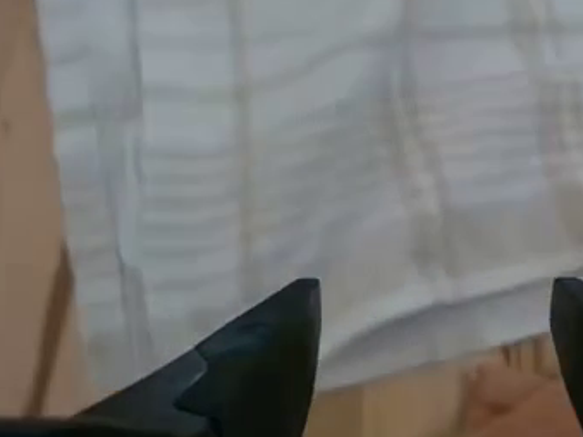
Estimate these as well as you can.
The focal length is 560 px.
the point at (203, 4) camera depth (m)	0.205
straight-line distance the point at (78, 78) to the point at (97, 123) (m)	0.017
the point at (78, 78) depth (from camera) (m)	0.195
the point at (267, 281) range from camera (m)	0.183
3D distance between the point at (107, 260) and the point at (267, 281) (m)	0.048
